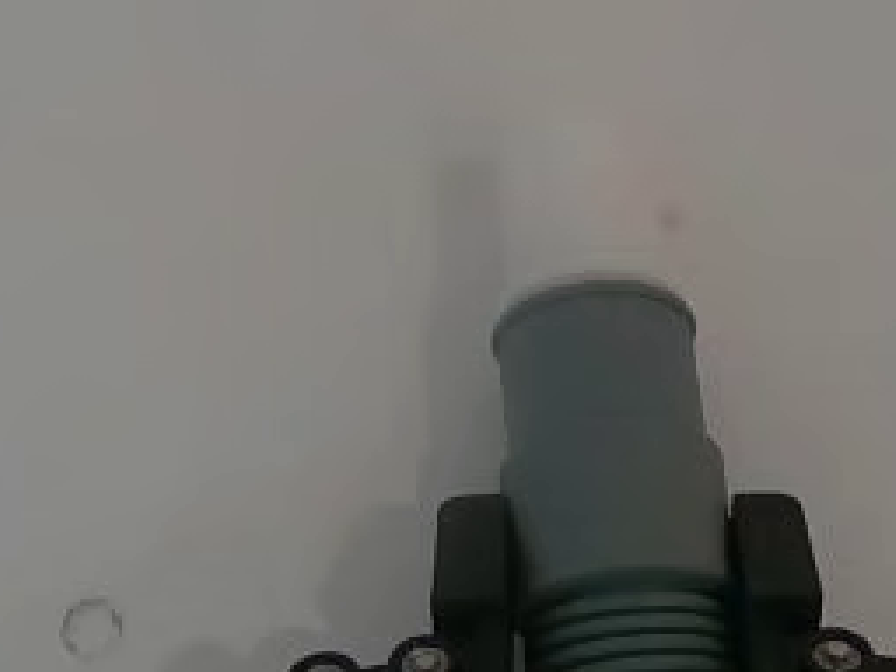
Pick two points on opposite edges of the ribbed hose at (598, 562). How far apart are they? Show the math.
Physical span: about 2.3 cm
Opposite edges: (521, 571), (726, 548)
Apparent span = sqrt((726 - 521)^2 + (571 - 548)^2) = 206 px
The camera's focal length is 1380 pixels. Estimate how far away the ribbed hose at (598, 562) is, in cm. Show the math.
Depth = focal length * physical span / apparent span = 1380 * 2.3 / 206 = 15.4 cm
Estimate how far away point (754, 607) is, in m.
0.15
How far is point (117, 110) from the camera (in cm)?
20.2
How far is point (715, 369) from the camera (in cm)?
19.1
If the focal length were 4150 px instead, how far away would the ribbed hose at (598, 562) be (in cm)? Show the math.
Depth = focal length * physical span / apparent span = 4150 * 2.3 / 206 = 46.3 cm
